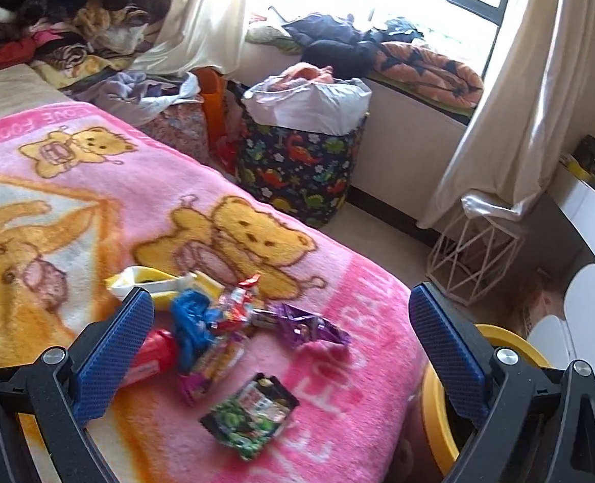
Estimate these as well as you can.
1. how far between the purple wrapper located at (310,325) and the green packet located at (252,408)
approx. 11.1 cm
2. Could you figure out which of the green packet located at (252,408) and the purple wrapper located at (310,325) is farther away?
the purple wrapper
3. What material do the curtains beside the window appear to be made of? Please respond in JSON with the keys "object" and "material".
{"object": "curtains", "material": "fabric"}
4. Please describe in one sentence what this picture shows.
The picture shows a gripper above a bed with a pink bear-patterned blanket, on which several colourful wrappers and packets lie, with piles of clothing, a window and curtains in the background.
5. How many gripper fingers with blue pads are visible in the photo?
There are two gripper fingers with blue pads visible.
